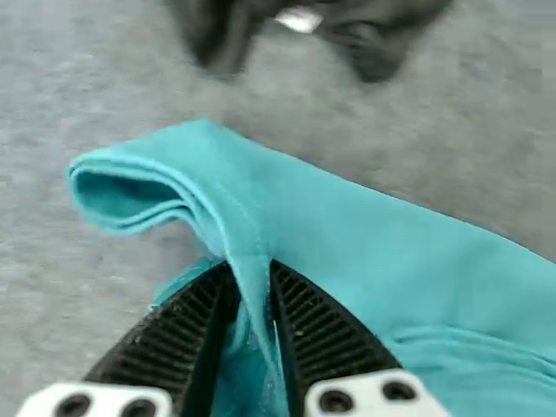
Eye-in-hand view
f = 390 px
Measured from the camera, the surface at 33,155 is 202mm away.
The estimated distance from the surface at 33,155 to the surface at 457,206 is 216mm.
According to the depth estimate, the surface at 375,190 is 199mm from the camera.
